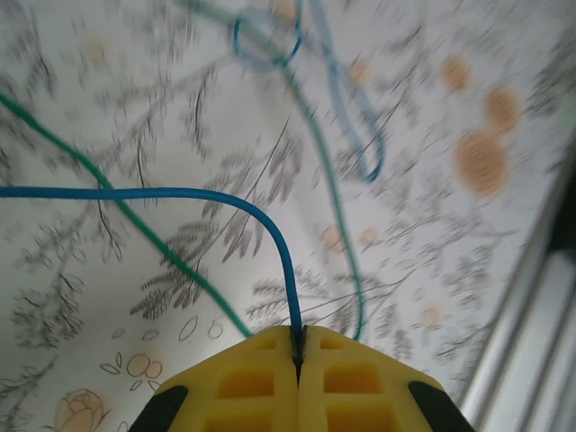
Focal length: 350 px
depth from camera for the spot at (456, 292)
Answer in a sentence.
The z-distance from the camera to the spot at (456, 292) is 190 millimeters.
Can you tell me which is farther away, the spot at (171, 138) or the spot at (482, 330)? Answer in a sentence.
Between the spot at (171, 138) and the spot at (482, 330), the greater distance from the camera belongs to the spot at (482, 330).
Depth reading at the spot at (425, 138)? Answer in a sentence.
Measured from the camera, the spot at (425, 138) is 196 millimeters away.
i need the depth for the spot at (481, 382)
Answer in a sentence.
The distance between the camera and the spot at (481, 382) comes out to 188 millimeters.
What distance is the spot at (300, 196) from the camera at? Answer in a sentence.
The image puts the spot at (300, 196) at a depth of 169 millimeters.
